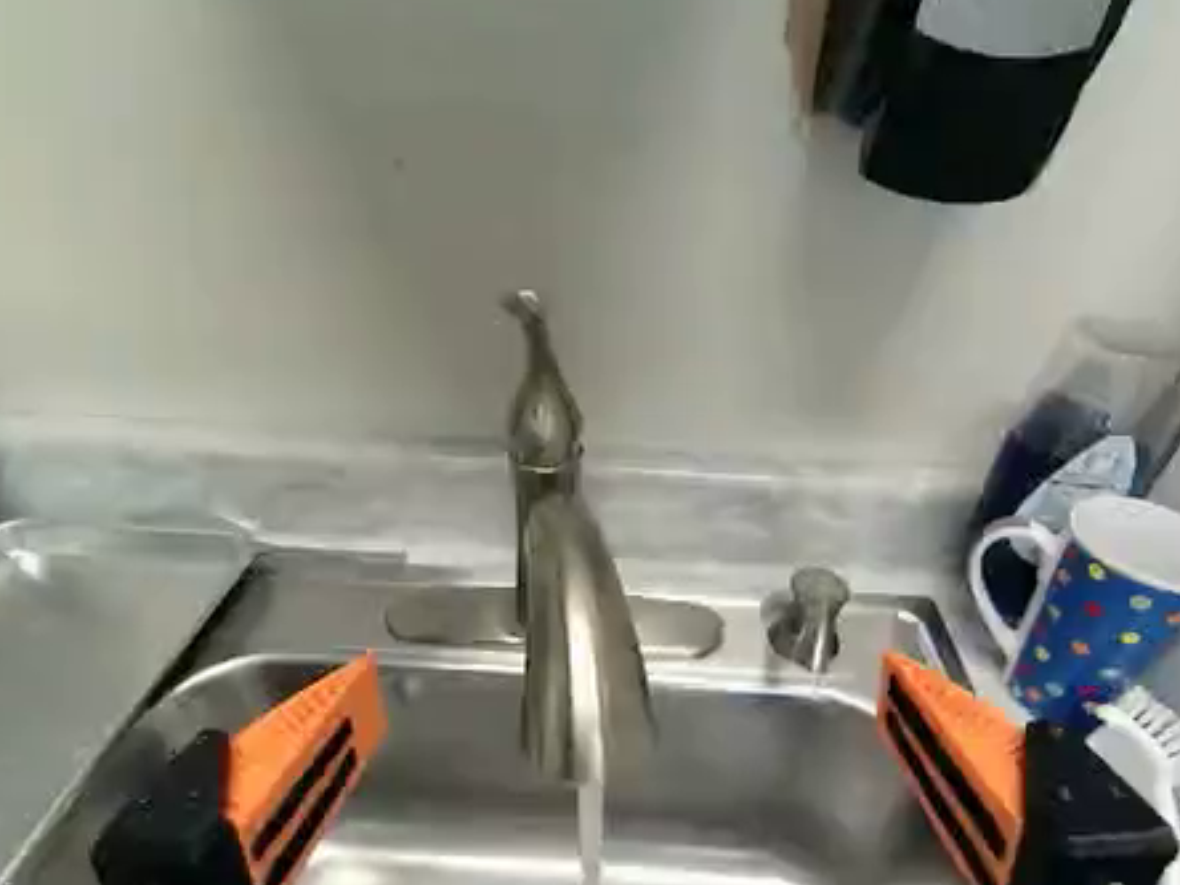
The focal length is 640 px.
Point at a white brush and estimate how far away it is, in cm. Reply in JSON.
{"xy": [1160, 740], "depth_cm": 38.1}
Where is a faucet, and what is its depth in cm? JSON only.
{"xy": [578, 633], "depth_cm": 23.6}
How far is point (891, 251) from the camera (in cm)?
41.0
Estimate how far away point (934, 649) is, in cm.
48.7
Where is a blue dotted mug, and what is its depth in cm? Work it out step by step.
Pixel: (1101, 617)
Edge pixels: (1008, 659), (1162, 505)
Size in the image = sqrt((1162 - 1008)^2 + (659 - 505)^2) = 218 px
True size: about 13.7 cm
Depth = focal length * true size / size in the image = 640 * 13.7 / 218 = 40.2 cm
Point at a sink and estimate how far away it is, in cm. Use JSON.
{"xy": [777, 857], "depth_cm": 52.9}
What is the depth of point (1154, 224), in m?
0.383
